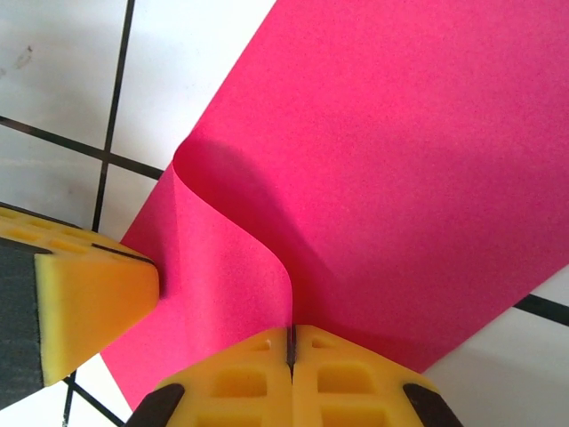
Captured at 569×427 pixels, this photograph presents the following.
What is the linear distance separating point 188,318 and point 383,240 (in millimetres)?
66

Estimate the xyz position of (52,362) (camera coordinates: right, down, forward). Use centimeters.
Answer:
(-6.0, 3.7, 9.0)

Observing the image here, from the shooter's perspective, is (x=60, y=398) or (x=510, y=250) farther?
(x=60, y=398)

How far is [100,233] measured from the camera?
0.138m

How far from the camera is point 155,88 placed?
0.396 ft

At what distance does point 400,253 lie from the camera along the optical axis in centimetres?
8.5

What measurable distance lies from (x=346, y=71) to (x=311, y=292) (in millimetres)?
58

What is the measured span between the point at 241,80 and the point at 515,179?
0.076 meters

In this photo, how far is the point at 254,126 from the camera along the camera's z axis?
4.02 inches

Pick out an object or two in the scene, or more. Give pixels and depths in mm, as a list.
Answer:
- sheet [400,178]: 84 mm

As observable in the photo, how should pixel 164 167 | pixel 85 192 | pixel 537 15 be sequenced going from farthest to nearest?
pixel 85 192
pixel 164 167
pixel 537 15

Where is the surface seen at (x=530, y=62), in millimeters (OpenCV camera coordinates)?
(51, -32, 72)

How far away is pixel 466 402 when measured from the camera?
81 mm

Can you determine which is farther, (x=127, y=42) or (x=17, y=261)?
(x=127, y=42)

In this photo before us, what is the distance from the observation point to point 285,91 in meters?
0.097

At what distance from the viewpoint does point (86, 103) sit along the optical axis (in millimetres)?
138

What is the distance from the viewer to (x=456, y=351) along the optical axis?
8.2cm

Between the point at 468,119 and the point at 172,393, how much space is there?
0.082 meters
